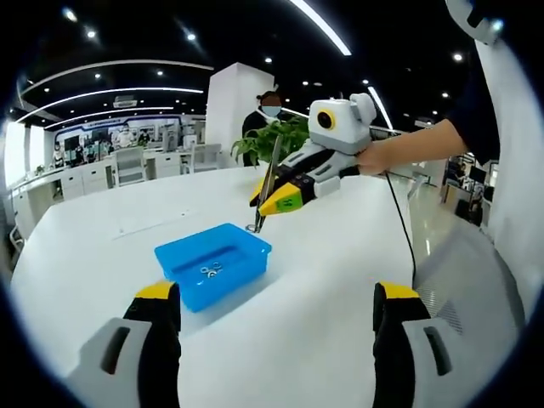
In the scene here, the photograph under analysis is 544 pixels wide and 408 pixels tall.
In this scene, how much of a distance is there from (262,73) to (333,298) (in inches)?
157.76

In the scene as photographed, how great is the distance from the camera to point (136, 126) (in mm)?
3942

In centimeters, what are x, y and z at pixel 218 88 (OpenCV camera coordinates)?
(-117.8, -237.1, 299.0)

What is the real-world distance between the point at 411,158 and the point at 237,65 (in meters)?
3.575

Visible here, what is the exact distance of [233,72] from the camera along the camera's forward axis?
2.644 meters

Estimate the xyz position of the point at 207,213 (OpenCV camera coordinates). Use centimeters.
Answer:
(-20.3, 2.8, 51.1)

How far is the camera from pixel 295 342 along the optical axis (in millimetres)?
172

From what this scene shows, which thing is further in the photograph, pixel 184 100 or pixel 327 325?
pixel 184 100

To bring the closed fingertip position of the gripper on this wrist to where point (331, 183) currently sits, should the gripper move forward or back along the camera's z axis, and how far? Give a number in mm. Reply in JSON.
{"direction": "forward", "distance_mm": 80}

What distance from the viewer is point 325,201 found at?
71.4 centimetres

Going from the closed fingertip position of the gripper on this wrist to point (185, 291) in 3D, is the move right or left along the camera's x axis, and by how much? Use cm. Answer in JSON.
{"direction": "left", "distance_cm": 11.1}

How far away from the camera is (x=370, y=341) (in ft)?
0.529

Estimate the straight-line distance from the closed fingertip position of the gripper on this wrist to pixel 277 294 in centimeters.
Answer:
15.9

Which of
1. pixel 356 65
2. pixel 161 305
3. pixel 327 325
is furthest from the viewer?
pixel 356 65

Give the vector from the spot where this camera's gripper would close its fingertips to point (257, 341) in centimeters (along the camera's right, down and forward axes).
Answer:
(-2.6, 10.8, 5.6)

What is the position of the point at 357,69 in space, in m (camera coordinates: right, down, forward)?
(1.660, -2.739, 2.580)

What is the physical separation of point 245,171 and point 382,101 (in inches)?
181.92

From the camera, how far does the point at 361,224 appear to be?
0.516 meters

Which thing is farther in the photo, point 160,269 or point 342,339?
point 160,269

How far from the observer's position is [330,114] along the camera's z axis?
185mm

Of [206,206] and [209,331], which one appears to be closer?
[209,331]

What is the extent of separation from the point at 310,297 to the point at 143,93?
6011mm

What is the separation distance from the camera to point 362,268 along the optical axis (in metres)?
0.319

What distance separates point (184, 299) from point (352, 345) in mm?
225

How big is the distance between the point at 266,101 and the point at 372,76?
312.2 cm

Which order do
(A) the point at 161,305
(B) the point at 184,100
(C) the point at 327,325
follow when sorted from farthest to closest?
(B) the point at 184,100 > (C) the point at 327,325 > (A) the point at 161,305

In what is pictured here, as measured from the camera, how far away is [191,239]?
0.961 ft
